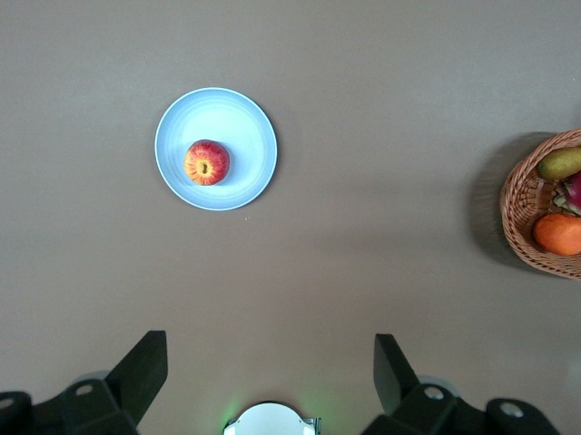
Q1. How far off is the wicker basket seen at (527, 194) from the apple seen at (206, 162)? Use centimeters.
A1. About 55 centimeters apart.

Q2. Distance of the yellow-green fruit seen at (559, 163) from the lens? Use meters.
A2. I'd say 0.56 meters.

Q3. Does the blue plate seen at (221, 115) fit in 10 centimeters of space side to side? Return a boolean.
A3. false

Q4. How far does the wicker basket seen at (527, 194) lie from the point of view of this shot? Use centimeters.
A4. Close to 61 centimeters.

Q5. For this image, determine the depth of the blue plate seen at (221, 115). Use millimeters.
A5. The depth is 576 millimeters.

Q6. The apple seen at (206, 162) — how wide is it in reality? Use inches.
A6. Best guess: 3 inches.

